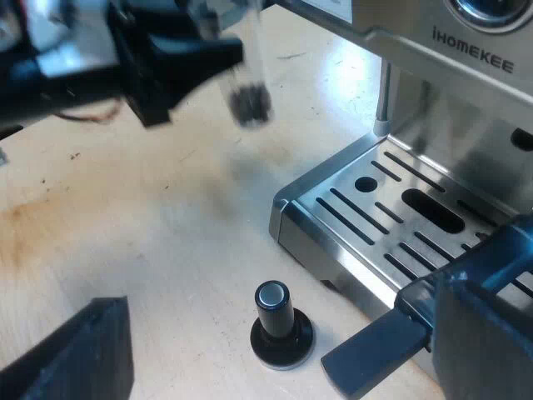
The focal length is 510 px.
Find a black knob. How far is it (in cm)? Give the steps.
Location: (281, 325)
Endpoints: (253, 325), (311, 325)
Size in the image = 311 − 253 = 58 px
True size ≈ 4.6 cm
Depth = focal length × true size ÷ size in the image = 510 × 4.6 ÷ 58 = 40.4 cm
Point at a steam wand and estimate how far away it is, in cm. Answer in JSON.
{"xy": [383, 92], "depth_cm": 40.6}
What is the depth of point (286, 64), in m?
0.661
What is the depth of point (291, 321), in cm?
37.8
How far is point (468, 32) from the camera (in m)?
0.194
